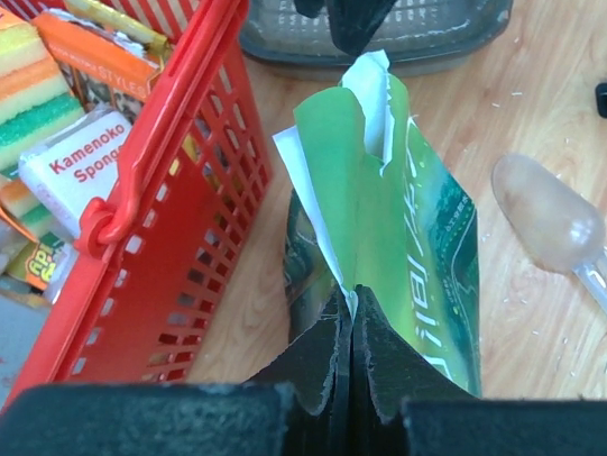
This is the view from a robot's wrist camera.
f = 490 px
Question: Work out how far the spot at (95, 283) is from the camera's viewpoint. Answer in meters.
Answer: Roughly 0.214 meters.

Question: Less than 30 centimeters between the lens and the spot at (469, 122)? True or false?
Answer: False

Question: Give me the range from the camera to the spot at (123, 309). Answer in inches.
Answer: Its depth is about 10.7 inches.

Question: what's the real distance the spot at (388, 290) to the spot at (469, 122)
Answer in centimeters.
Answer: Looks like 33.8 centimeters.

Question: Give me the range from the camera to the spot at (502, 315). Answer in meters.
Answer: Around 0.398 meters.

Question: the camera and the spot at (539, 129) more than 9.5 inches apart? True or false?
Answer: True

